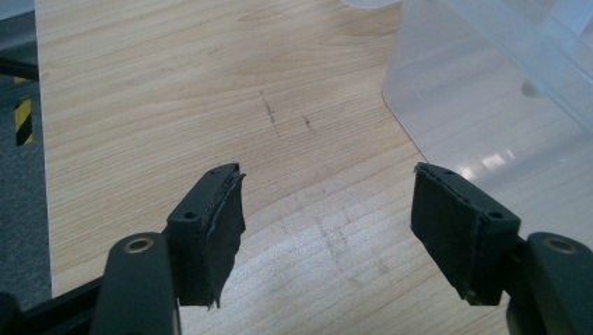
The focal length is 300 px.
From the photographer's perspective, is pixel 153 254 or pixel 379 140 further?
pixel 379 140

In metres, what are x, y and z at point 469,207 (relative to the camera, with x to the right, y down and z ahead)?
(0.042, 0.010, 0.073)

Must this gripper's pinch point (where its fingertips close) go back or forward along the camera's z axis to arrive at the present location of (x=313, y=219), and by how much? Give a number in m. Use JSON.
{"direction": "forward", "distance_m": 0.060}

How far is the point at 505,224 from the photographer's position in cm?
6.7

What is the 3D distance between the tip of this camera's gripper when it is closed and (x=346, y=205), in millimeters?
67

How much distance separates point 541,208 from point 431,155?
62 mm

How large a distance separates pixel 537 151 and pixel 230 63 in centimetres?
19.7

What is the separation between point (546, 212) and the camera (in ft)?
0.425

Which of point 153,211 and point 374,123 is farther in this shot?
point 374,123

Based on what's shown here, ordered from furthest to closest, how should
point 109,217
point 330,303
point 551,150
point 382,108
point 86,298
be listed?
point 382,108
point 109,217
point 330,303
point 551,150
point 86,298

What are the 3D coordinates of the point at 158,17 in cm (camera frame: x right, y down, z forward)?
(-11.7, -12.8, 25.7)

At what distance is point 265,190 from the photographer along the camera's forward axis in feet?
0.597

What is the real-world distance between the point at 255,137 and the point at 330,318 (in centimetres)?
11.6

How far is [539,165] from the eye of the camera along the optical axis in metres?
0.119

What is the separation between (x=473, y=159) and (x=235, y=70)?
0.169 meters

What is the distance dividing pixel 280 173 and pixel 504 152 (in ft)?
0.378

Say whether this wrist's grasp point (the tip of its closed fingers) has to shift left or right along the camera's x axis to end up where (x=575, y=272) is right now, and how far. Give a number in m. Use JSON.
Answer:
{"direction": "right", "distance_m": 0.041}

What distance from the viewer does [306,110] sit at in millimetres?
207

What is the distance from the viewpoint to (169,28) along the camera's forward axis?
0.251 meters

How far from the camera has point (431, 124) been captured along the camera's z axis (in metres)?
0.170

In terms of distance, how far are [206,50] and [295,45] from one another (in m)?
0.070

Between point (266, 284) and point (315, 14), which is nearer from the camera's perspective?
point (266, 284)

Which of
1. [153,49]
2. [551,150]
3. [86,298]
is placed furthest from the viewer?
[153,49]

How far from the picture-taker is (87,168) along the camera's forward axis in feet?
0.635

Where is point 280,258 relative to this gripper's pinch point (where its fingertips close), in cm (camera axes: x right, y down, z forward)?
(-1.9, 4.3, 5.1)

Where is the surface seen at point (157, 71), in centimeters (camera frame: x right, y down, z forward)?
(-10.5, -7.2, 23.0)

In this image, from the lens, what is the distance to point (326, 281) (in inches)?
6.17
